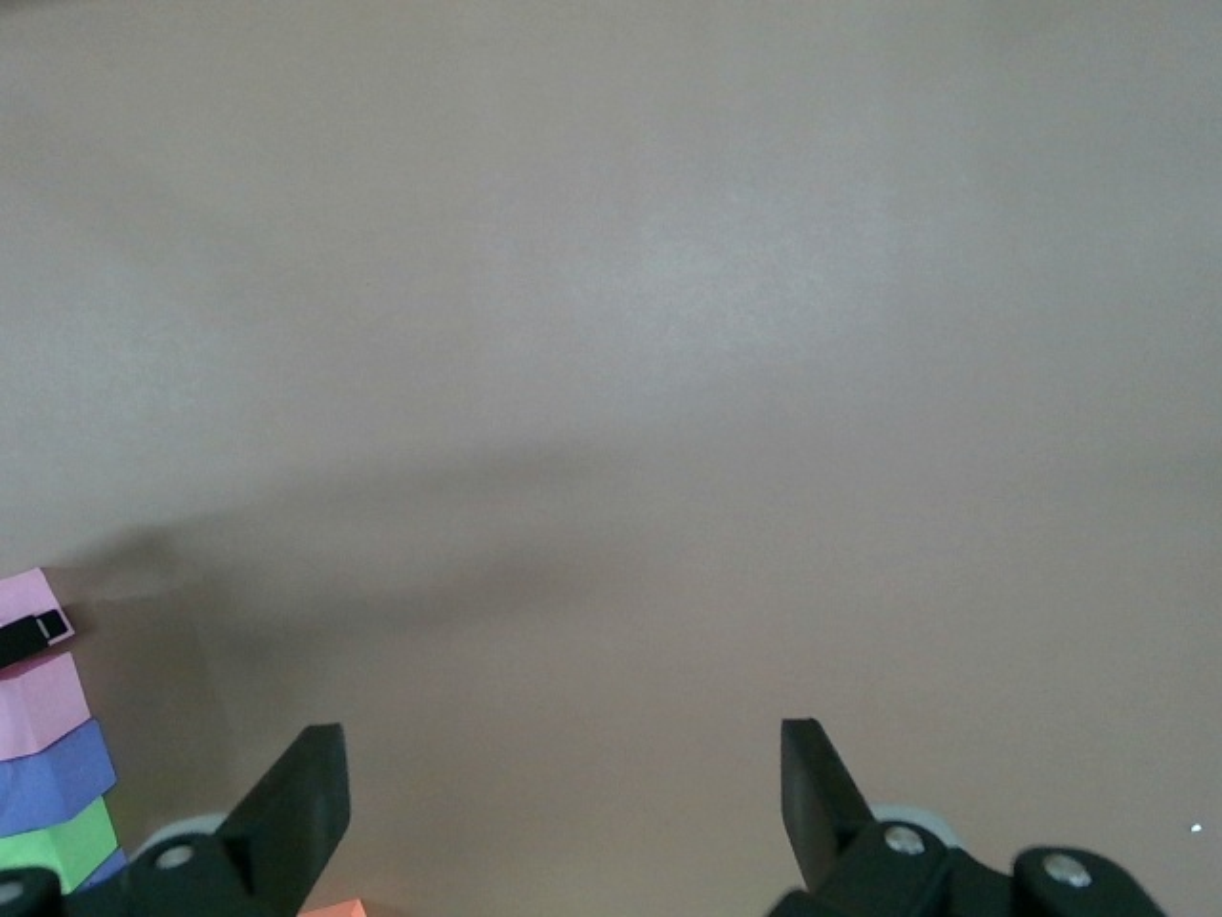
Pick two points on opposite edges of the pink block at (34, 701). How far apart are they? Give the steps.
Actual span ≈ 6.5 cm
Edges: (24, 664), (47, 743)
Apparent span = √((47 − 24)² + (743 − 664)²) = 82 px
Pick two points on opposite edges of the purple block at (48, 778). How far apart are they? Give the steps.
Actual span ≈ 5.9 cm
Edges: (37, 754), (68, 819)
Apparent span = √((68 − 37)² + (819 − 754)²) = 72 px
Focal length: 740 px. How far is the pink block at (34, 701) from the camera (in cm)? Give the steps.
Depth = focal length × actual span ÷ apparent span = 740 × 6.5 ÷ 82 = 58.7 cm
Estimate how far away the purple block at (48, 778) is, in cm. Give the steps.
Depth = focal length × actual span ÷ apparent span = 740 × 5.9 ÷ 72 = 60.6 cm
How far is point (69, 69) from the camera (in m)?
0.56
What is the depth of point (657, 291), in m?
0.59
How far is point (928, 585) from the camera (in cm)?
62.4
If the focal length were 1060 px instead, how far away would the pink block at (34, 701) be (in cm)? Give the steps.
Depth = focal length × actual span ÷ apparent span = 1060 × 6.5 ÷ 82 = 84.0 cm
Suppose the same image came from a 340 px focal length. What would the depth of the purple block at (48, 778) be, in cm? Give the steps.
Depth = focal length × actual span ÷ apparent span = 340 × 5.9 ÷ 72 = 27.9 cm
